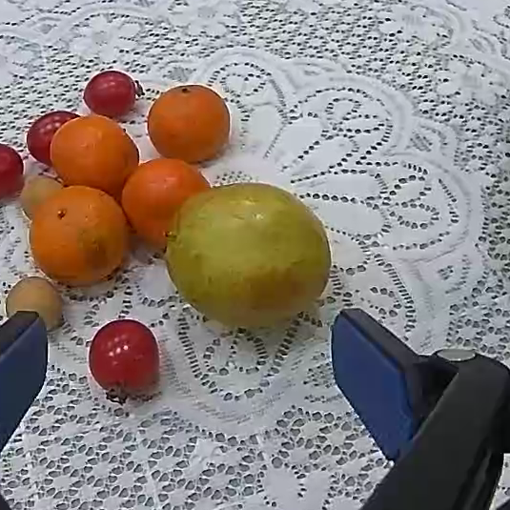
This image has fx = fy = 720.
Would the horizontal pixel coordinate of the centre be larger than that of the small red fruit at 125,356?
Answer:
Yes.
On which side should I place a label so it stays clear of the small red fruit at 125,356, right or left?
Answer:
Right.
